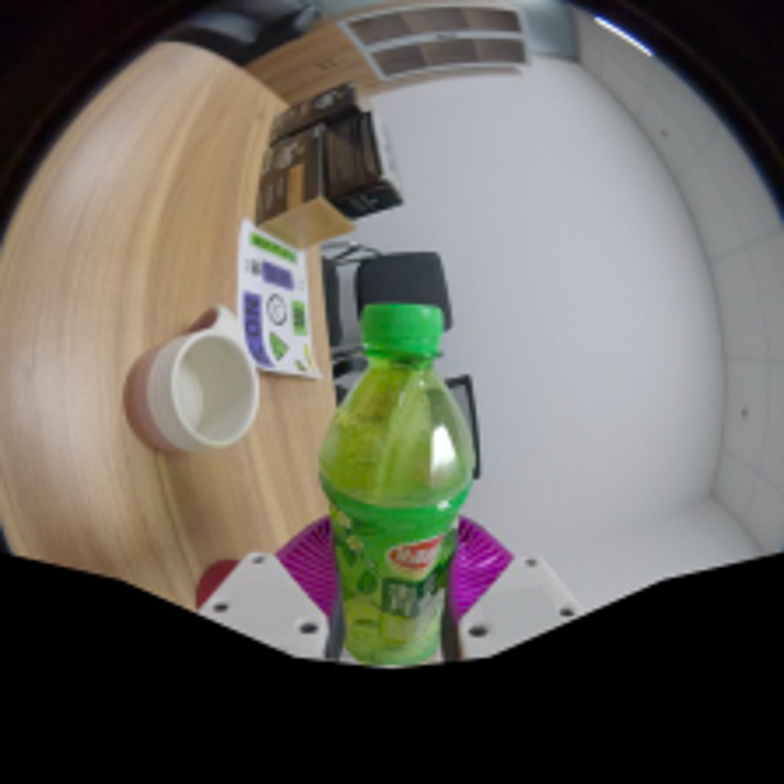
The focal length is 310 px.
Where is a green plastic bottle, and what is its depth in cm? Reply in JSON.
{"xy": [397, 491], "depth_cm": 8.6}
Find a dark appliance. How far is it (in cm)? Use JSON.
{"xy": [344, 148], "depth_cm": 26.5}
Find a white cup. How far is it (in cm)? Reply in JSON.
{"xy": [197, 383], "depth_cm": 20.7}
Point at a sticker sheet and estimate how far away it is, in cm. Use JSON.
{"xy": [281, 299], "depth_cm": 34.8}
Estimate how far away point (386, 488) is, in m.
0.086
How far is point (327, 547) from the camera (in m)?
0.105
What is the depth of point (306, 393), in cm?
38.3
